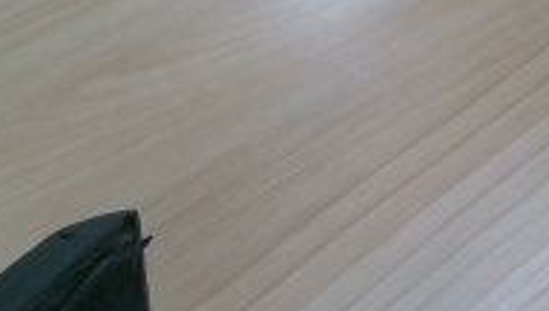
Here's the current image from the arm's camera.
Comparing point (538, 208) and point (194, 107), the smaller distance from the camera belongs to point (538, 208).
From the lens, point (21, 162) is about 22.5 cm away.
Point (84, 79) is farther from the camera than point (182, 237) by 4.9 cm.
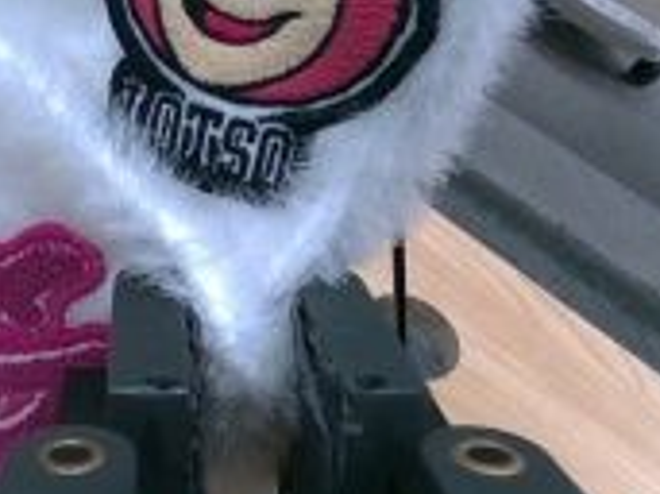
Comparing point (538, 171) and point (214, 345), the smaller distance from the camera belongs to point (214, 345).
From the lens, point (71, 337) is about 10.2 cm away.
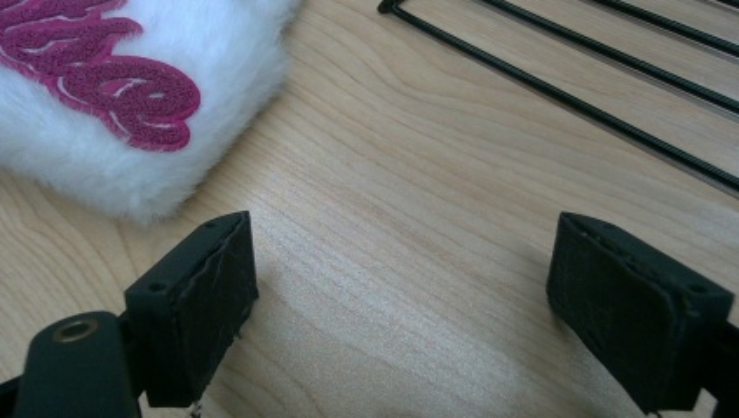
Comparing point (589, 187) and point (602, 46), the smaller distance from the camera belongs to point (589, 187).
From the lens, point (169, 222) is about 11.2 cm away.
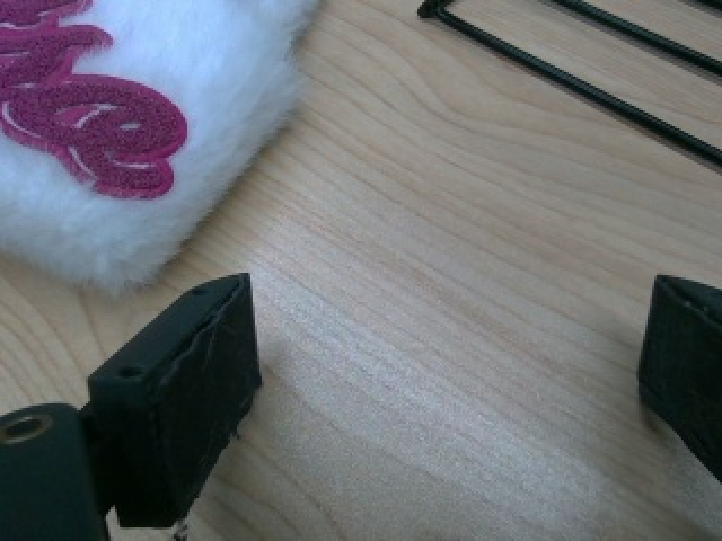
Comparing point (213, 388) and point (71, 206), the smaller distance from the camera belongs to point (213, 388).
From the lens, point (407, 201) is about 12.3 cm away.
